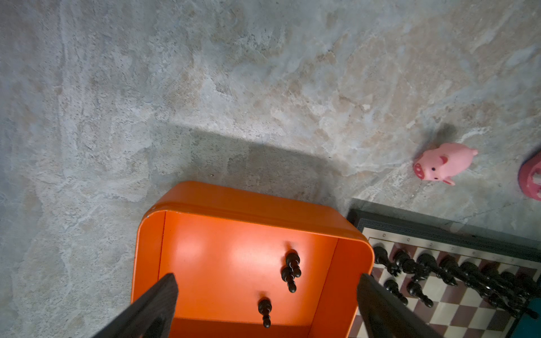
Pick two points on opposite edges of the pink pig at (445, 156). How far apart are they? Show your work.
Physical size ≈ 3.6 cm
Opposite edges: (441, 180), (448, 143)
Size in pixels = sqrt((448 - 441)^2 + (180 - 143)^2) = 38 px
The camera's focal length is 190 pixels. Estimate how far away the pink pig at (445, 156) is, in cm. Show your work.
Depth = focal length * physical size / size in pixels = 190 * 3.6 / 38 = 18.0 cm
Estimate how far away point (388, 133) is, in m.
0.197
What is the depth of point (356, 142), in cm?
19.5
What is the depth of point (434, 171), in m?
0.189
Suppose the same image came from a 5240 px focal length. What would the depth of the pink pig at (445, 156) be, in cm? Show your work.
Depth = focal length * physical size / size in pixels = 5240 * 3.6 / 38 = 496.4 cm
